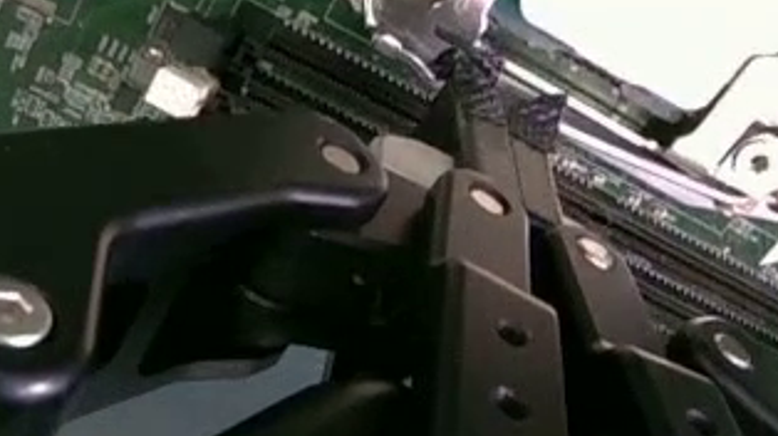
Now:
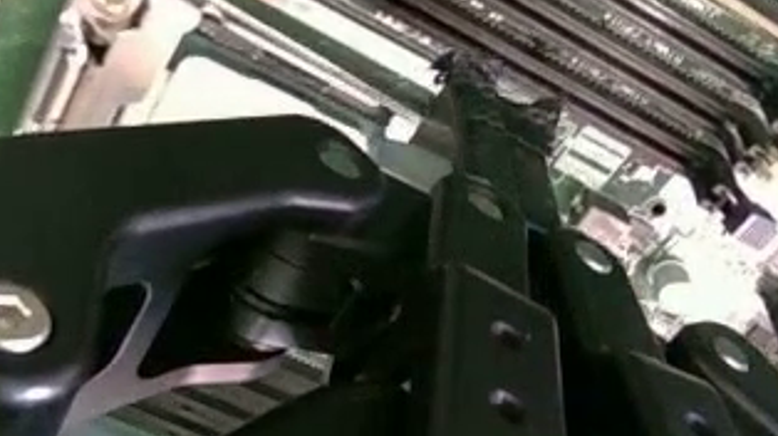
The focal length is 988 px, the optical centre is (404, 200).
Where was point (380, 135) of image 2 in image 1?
out of view
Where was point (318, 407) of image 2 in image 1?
on the gripper
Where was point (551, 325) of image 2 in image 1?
on the gripper
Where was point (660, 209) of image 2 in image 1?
out of view
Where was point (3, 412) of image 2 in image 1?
on the gripper
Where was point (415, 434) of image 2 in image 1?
on the gripper
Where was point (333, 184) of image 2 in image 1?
on the gripper
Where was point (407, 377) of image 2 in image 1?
on the gripper
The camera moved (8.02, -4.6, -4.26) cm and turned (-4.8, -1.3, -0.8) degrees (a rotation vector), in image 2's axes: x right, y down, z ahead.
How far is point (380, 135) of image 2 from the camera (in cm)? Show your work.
In image 1: out of view, so can't triangulate
Depth ≈ 18.7 cm
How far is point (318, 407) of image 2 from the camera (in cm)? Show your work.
In image 1: it moves with the camera, so can't triangulate
Depth ≈ 8.3 cm
